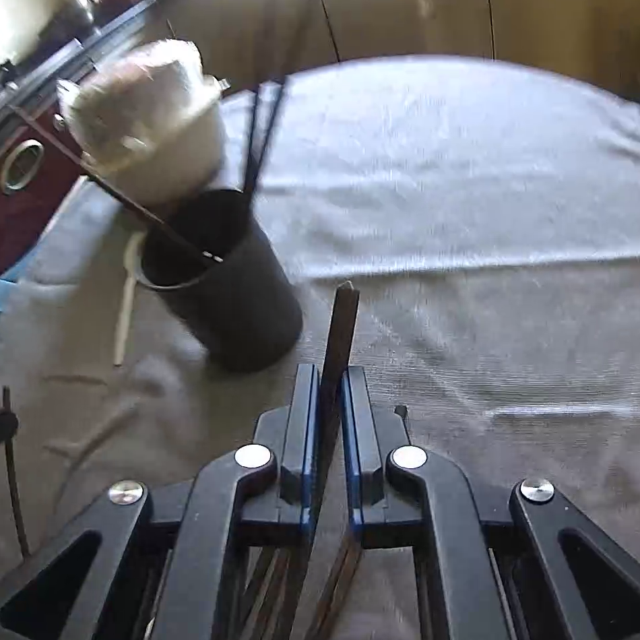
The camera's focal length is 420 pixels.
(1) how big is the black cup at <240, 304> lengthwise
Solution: 119 millimeters
